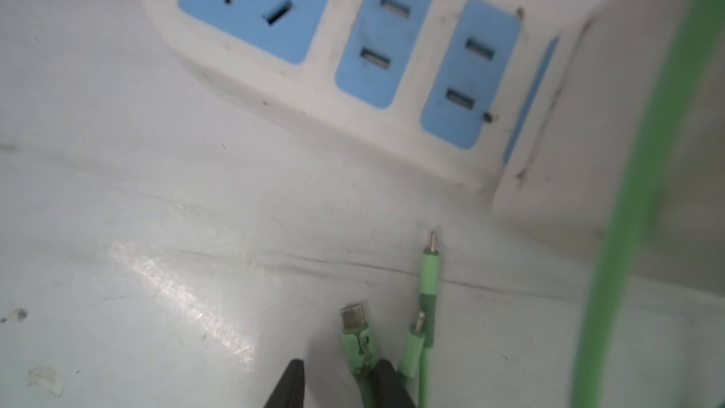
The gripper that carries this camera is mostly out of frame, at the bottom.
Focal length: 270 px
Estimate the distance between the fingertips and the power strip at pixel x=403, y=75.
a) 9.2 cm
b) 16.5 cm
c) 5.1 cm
a
